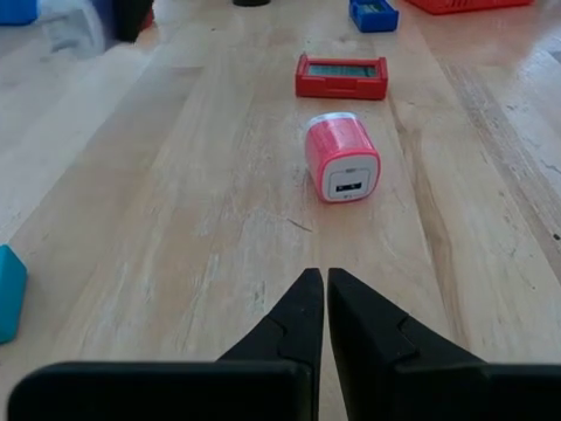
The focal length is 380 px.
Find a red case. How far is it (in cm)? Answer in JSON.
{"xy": [320, 87], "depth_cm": 25.7}
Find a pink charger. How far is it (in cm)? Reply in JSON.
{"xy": [344, 159], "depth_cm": 16.6}
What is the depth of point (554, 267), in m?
0.153
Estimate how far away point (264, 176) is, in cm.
20.1
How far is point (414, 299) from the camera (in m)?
0.144
